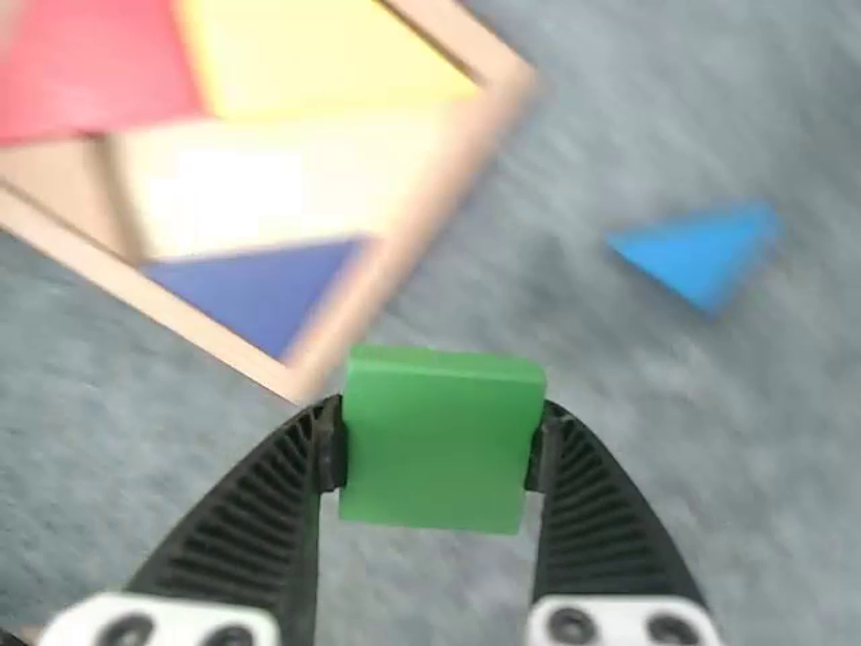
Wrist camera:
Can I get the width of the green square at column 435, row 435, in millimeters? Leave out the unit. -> 37
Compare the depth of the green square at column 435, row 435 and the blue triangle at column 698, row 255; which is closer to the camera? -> green square
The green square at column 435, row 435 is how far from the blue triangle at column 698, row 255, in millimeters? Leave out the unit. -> 109
